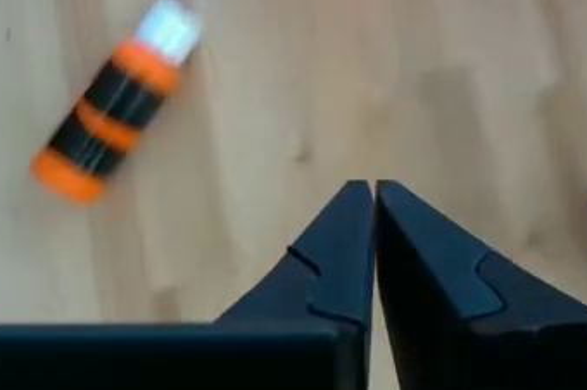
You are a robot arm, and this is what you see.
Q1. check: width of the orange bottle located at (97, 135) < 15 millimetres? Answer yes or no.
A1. No

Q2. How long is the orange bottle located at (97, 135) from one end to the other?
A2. 102 millimetres.

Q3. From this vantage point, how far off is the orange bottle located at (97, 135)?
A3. Approximately 252 millimetres.

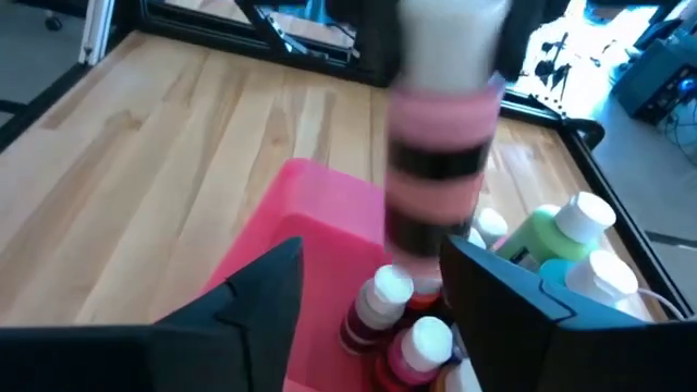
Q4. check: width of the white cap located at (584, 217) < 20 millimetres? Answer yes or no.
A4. No

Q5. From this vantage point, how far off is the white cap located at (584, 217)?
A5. Approximately 221 millimetres.

